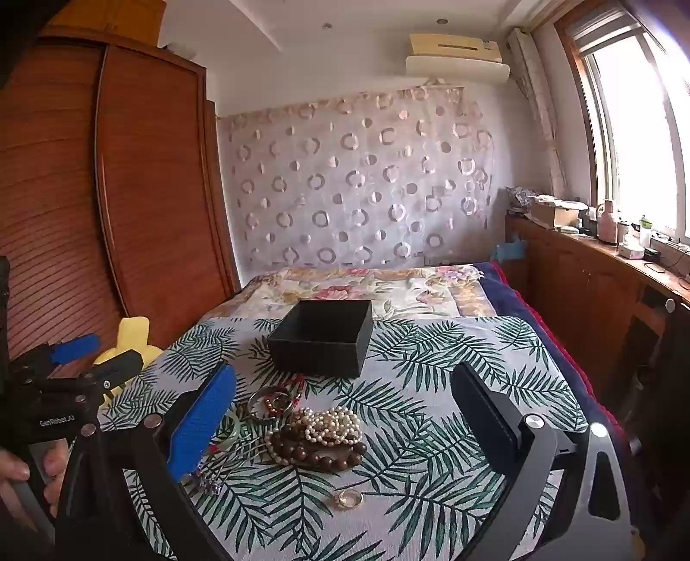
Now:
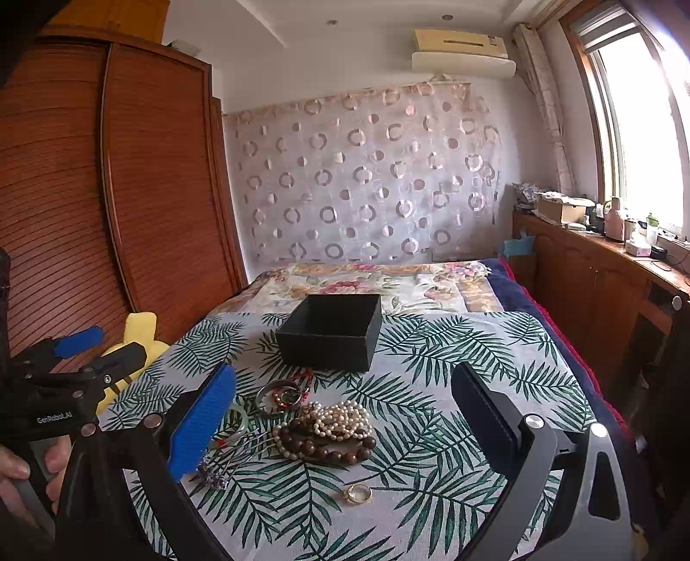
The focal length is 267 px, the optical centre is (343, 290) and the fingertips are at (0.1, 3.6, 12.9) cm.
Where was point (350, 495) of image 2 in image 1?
[341, 500]
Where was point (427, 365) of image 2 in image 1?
[417, 371]
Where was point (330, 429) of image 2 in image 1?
[321, 435]
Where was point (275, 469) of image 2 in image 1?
[267, 474]
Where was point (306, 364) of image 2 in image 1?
[297, 370]
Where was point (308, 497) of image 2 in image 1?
[300, 502]
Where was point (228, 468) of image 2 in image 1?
[221, 473]
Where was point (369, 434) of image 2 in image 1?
[359, 440]
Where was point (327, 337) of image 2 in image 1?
[318, 343]
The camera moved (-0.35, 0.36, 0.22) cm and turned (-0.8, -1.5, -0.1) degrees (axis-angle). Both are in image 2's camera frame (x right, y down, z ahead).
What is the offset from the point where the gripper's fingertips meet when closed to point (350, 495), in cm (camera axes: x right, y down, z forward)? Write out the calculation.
In image 1: (341, 500)
Lens distortion: too large to triangulate
Estimated depth ≈ 18.2 cm
Right of the camera ≈ 0.6 cm
Down from the camera ≈ 17.9 cm
Offset = (right, down, depth) − fingertips = (0.6, 17.9, 18.2) − (0.1, 3.6, 12.9) = (0.5, 14.3, 5.3) cm
Would the fingertips close on that exact spot? no
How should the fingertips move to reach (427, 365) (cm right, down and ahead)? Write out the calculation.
In image 1: (417, 371)
Lens distortion: small
With the camera's turn undone = (417, 371) rotated by (0.8, 1.5, 0.1) degrees = (424, 368)
Parallax in x = 424 − 427 = -3 px, too small to triangulate
Estimated depth ≈ 33.7 cm
Right of the camera ≈ 11.2 cm
Down from the camera ≈ 10.0 cm
Offset = (right, down, depth) − fingertips = (11.2, 10.0, 33.7) − (0.1, 3.6, 12.9) = (11.1, 6.4, 20.8) cm
Would the fingertips close on that exact spot? no
